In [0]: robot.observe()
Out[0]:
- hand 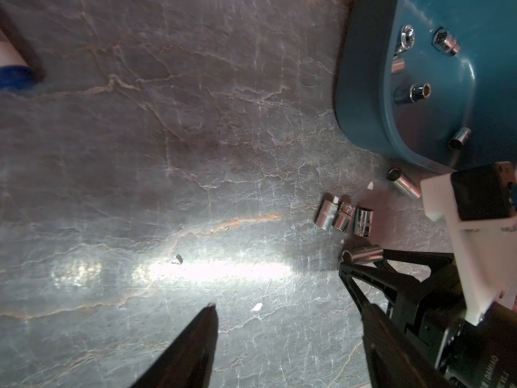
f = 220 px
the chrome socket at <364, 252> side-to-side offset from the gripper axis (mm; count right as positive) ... +78
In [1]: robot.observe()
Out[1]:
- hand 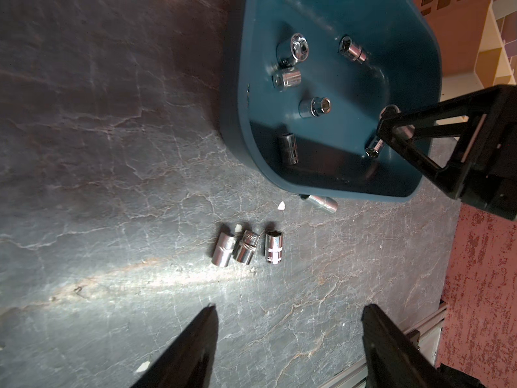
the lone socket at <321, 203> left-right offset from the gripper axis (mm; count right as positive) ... +33
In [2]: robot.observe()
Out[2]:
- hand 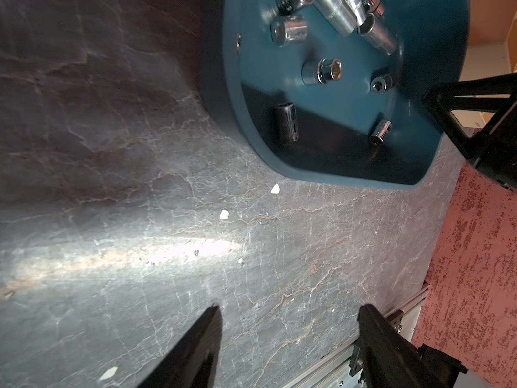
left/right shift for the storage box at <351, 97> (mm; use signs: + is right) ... +62
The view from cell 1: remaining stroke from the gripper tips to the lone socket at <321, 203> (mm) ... 138
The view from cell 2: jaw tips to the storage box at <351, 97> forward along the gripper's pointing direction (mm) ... 172
